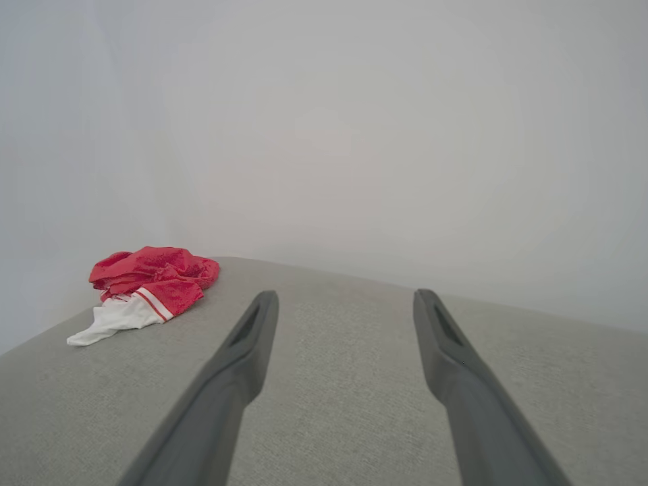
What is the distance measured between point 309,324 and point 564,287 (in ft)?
1.356

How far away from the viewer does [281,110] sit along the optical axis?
667mm

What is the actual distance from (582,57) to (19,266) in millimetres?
1188

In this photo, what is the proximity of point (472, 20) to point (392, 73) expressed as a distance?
5.13 inches

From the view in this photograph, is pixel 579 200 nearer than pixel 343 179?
Yes

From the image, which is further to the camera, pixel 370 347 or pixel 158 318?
pixel 158 318

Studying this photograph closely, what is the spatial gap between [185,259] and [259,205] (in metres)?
0.288

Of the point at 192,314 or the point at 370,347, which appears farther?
the point at 192,314

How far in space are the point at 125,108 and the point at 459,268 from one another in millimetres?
965

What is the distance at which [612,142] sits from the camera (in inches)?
16.53

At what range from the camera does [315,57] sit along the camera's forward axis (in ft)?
1.924

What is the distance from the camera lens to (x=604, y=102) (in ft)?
1.340

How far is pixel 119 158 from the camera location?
0.984 metres

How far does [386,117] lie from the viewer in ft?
1.841

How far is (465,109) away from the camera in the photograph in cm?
49.5

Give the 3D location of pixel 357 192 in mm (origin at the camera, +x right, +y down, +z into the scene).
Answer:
(65, -96, 644)

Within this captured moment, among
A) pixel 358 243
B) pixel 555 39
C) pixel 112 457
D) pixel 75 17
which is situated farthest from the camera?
pixel 75 17

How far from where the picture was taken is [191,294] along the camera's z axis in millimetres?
492

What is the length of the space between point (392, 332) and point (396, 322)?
0.021 metres

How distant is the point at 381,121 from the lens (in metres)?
0.568

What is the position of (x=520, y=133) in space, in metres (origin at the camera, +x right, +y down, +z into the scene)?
(0.284, -0.158, 0.471)

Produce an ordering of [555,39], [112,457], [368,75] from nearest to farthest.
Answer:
[112,457]
[555,39]
[368,75]

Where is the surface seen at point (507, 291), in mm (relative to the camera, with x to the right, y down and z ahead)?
(316, 85, 565)
